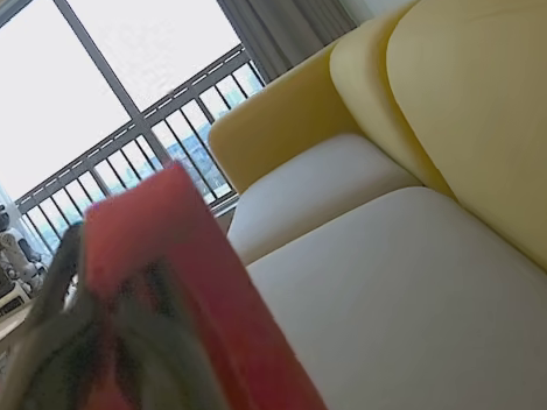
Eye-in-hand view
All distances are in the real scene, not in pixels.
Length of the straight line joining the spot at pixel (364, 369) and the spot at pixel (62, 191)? 3.630 m
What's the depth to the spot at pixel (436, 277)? 0.878 m
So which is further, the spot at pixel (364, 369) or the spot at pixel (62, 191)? the spot at pixel (62, 191)
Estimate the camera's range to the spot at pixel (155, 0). 3.676 m
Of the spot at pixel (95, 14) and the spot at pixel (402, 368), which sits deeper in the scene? the spot at pixel (95, 14)
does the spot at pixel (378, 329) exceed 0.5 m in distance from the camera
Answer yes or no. yes
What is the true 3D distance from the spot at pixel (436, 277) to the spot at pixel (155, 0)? 3.284 m
